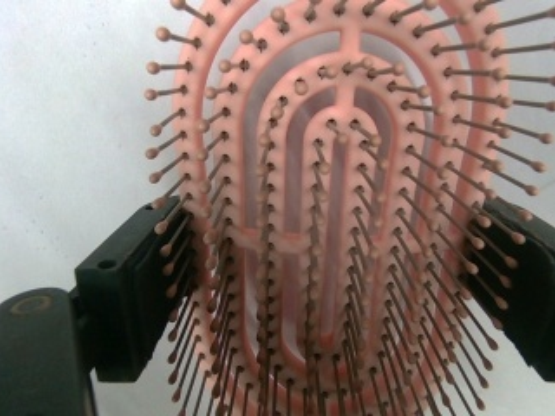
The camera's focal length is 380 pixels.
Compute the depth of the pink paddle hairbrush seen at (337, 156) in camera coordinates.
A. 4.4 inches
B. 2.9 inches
B
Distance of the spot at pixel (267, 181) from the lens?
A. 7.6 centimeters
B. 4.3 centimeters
A
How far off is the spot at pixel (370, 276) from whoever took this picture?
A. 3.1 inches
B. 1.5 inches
A
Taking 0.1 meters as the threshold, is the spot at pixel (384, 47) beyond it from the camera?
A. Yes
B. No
B
